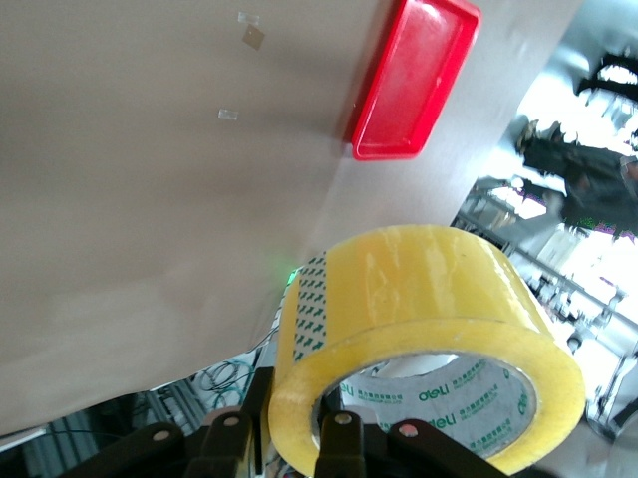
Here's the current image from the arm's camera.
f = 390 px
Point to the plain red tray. (414, 86)
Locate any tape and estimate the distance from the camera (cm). (419, 289), 12.0 cm
